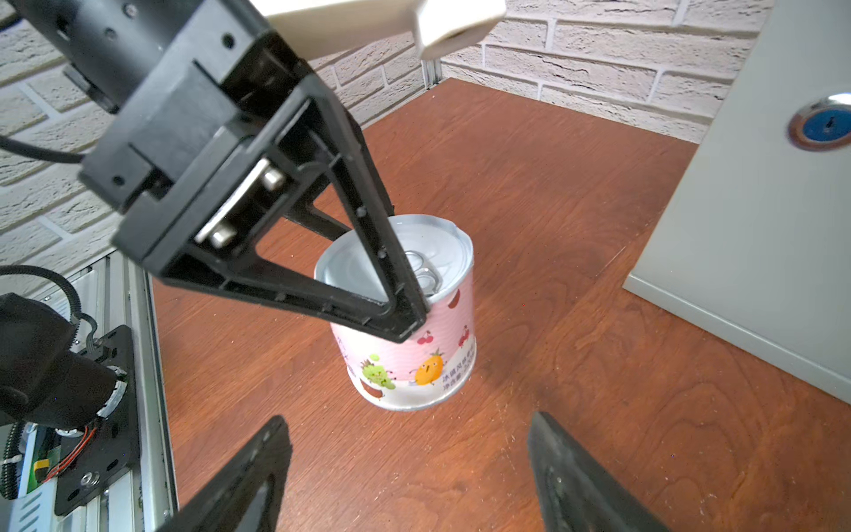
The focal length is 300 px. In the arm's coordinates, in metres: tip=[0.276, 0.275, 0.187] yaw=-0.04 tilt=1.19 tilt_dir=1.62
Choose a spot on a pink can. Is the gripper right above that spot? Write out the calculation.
Pink can: at (406, 375)
Spot straight below the gripper: (458, 489)
Offset right in the image ≈ -0.006 m
Offset up in the image ≈ 0.026 m
Image right, in the arm's axes = (cos(yaw), sin(yaw)) = (cos(-0.04), sin(-0.04)) = (0.999, -0.040)
Image up, in the arm's axes = (-sin(yaw), cos(yaw)) = (0.040, 0.999)
Move = offset right × image right + offset up × image up = -0.006 × (0.999, -0.040) + 0.026 × (0.040, 0.999) = (-0.005, 0.026) m
Target = tip + move = (0.276, 0.275) + (-0.005, 0.026) = (0.271, 0.301) m
Length of the move = √((-0.005)² + 0.026²) = 0.026 m
Lined up (within 0.02 m)? 0.026 ≥ 0.02, so no
